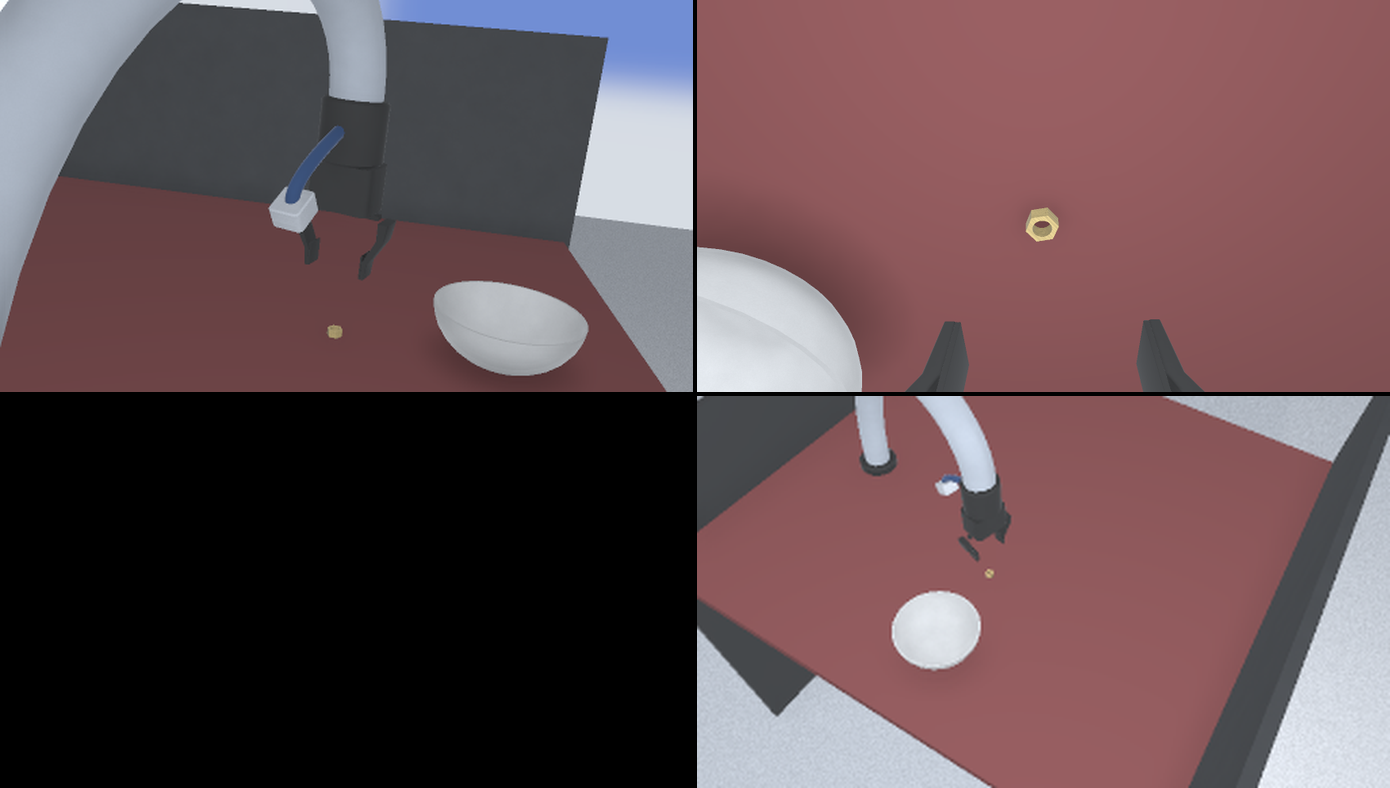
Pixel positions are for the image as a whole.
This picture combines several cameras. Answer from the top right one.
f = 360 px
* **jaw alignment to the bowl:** left 20 centimeters and down 11 centimeters
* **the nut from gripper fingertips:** 8 centimeters
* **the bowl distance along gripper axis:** 8 centimeters
